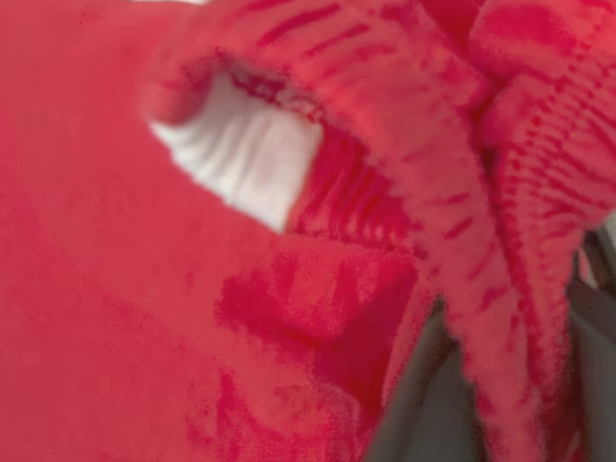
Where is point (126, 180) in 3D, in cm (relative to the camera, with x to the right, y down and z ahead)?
(-4.2, -1.3, 17.2)

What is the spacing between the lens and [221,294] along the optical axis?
0.168 metres

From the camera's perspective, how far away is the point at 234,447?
181 millimetres

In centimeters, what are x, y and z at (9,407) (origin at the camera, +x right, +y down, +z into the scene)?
(-7.4, 4.5, 19.9)

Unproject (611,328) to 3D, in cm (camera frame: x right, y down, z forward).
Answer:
(3.4, 1.2, 6.9)

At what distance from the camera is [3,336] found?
0.198 metres

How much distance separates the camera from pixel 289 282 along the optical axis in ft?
0.536

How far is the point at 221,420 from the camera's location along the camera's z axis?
0.180 meters

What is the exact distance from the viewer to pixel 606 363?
0.213 feet

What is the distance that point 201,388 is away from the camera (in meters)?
0.181

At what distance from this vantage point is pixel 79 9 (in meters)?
0.180

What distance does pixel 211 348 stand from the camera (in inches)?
6.87
